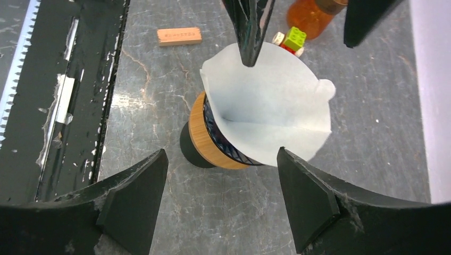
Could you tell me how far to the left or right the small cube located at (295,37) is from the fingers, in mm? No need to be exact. right by 134 mm
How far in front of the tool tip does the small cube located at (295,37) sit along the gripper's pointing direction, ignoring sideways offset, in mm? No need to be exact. about 321 mm
